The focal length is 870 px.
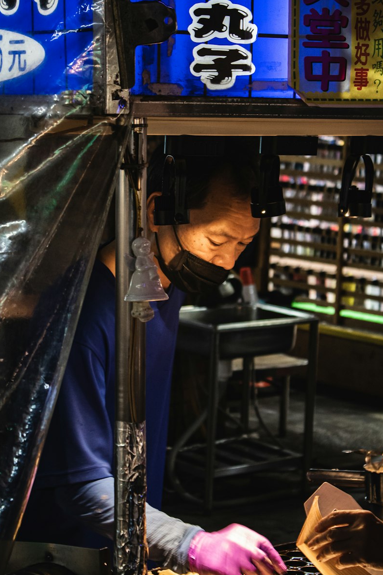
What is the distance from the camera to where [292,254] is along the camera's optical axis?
31.7ft

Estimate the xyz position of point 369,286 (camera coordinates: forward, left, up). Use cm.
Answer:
(880, -180, 1)

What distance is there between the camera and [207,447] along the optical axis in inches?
212

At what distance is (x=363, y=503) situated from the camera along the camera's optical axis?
8.50ft

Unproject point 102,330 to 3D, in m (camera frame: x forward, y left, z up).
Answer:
(2.23, 0.23, -0.11)

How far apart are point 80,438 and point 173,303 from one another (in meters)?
0.67

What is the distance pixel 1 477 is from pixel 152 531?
59cm

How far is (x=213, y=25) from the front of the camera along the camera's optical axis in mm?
1586

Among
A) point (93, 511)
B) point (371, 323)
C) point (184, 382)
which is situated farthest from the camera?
point (371, 323)

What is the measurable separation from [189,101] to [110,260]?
3.03 ft

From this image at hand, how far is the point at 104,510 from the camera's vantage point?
200 centimetres

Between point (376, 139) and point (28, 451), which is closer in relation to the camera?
point (28, 451)

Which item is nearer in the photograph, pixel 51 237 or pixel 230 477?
pixel 51 237

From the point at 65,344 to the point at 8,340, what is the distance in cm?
10

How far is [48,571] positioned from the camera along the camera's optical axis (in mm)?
1787

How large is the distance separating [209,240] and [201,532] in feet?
2.52

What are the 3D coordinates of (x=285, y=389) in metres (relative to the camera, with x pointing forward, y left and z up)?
(7.09, -0.77, -0.83)

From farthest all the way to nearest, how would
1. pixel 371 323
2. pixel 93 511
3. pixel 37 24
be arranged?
1. pixel 371 323
2. pixel 93 511
3. pixel 37 24

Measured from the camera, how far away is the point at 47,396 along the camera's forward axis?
1.51 m

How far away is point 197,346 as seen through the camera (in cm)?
554

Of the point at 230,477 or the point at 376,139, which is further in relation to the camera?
the point at 230,477

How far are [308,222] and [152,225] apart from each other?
7.23 metres

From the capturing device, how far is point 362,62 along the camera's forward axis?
177cm
